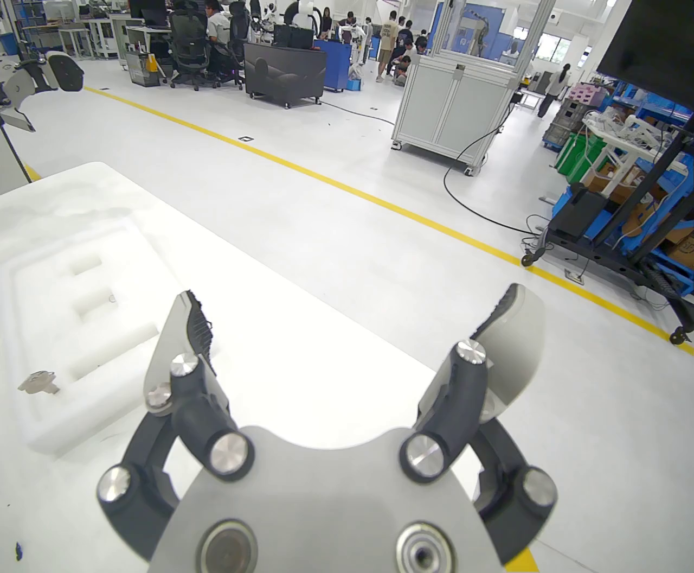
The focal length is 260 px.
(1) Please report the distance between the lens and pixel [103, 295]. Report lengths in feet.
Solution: 1.1 feet
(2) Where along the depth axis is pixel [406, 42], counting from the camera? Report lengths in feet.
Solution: 16.9 feet
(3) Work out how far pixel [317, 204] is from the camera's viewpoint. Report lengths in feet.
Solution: 5.7 feet
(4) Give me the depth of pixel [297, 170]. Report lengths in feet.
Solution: 6.8 feet
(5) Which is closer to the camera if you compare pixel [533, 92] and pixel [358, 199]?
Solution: pixel [358, 199]
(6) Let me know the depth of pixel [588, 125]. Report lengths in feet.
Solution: 5.9 feet
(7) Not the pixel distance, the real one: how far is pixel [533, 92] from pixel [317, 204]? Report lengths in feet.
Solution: 21.1 feet
